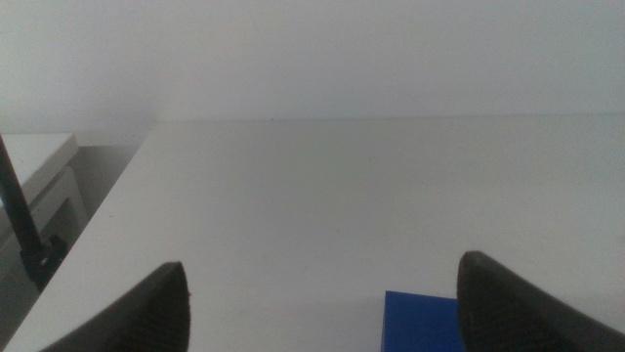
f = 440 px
the point at (180, 198) depth: 18.2 inches.
lens-to-point at (443, 45) distance: 23.5 inches.
measured depth of the point at (437, 200): 17.7 inches.
the point at (124, 199) range from camera: 18.1 inches.
